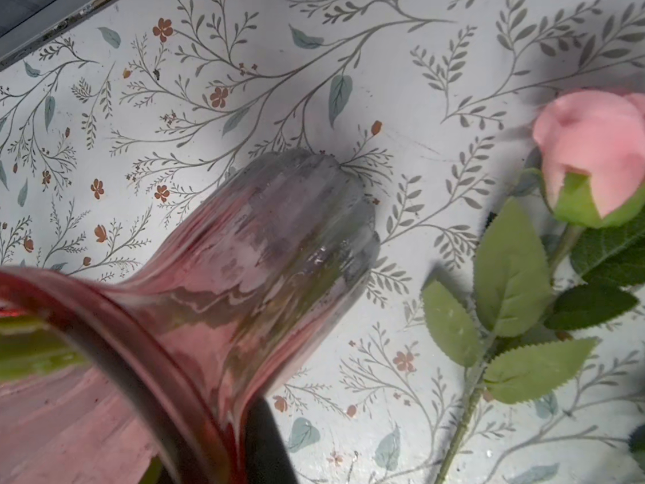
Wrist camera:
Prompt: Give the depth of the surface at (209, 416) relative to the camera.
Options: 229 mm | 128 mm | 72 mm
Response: 72 mm

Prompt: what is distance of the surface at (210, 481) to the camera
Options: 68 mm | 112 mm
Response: 68 mm

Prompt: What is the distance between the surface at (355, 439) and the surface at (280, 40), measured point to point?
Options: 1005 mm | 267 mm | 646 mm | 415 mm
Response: 267 mm

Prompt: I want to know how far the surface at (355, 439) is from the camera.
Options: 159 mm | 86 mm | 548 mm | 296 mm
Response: 296 mm

